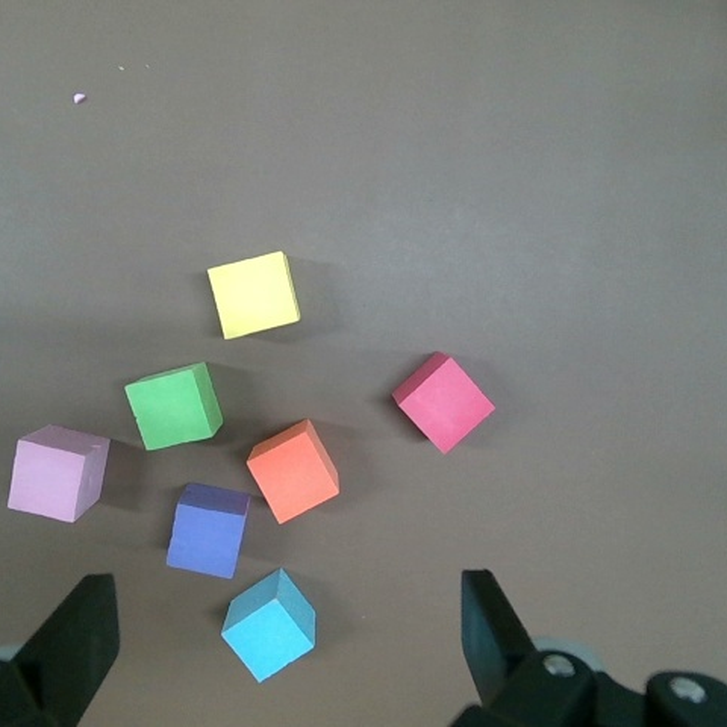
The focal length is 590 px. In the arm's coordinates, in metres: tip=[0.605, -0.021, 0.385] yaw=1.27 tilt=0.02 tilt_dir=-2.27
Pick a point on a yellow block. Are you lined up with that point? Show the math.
Yellow block: pixel (253, 288)
Spot straight below the gripper: (320, 384)
Offset right in the picture ≈ -0.053 m
Offset up in the picture ≈ 0.088 m
Picture right, in the arm's axes = (cos(yaw), sin(yaw)) = (cos(1.27), sin(1.27)) = (0.296, 0.955)
Picture up, in the arm's axes = (-sin(yaw), cos(yaw)) = (-0.955, 0.296)
Move = offset right × picture right + offset up × picture up = -0.053 × (0.296, 0.955) + 0.088 × (-0.955, 0.296) = (-0.100, -0.025) m
New position = tip + move = (0.605, -0.021) + (-0.100, -0.025) = (0.505, -0.046) m
Length of the move = √((-0.100)² + (-0.025)²) = 0.103 m
Lined up (within 0.02 m)? 0.103 ≥ 0.02, so no
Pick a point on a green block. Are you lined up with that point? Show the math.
Green block: pixel (176, 408)
Spot straight below the gripper: (320, 384)
Offset right in the picture ≈ -0.119 m
Offset up in the picture ≈ -0.010 m
Picture right, in the arm's axes = (cos(yaw), sin(yaw)) = (cos(1.27), sin(1.27)) = (0.296, 0.955)
Picture up, in the arm's axes = (-sin(yaw), cos(yaw)) = (-0.955, 0.296)
Move = offset right × picture right + offset up × picture up = -0.119 × (0.296, 0.955) + (-0.010) × (-0.955, 0.296) = (-0.026, -0.117) m
New position = tip + move = (0.605, -0.021) + (-0.026, -0.117) = (0.579, -0.138) m
Length of the move = √((-0.026)² + (-0.117)²) = 0.120 m
Lined up (within 0.02 m)? 0.120 ≥ 0.02, so no
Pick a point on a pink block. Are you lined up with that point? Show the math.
Pink block: pixel (61, 462)
Spot straight below the gripper: (320, 384)
Offset right in the picture ≈ -0.219 m
Offset up in the picture ≈ -0.055 m
Picture right, in the arm's axes = (cos(yaw), sin(yaw)) = (cos(1.27), sin(1.27)) = (0.296, 0.955)
Picture up, in the arm's axes = (-sin(yaw), cos(yaw)) = (-0.955, 0.296)
Move = offset right × picture right + offset up × picture up = -0.219 × (0.296, 0.955) + (-0.055) × (-0.955, 0.296) = (-0.012, -0.225) m
New position = tip + move = (0.605, -0.021) + (-0.012, -0.225) = (0.593, -0.246) m
Length of the move = √((-0.012)² + (-0.225)²) = 0.225 m
Lined up (within 0.02 m)? 0.225 ≥ 0.02, so no
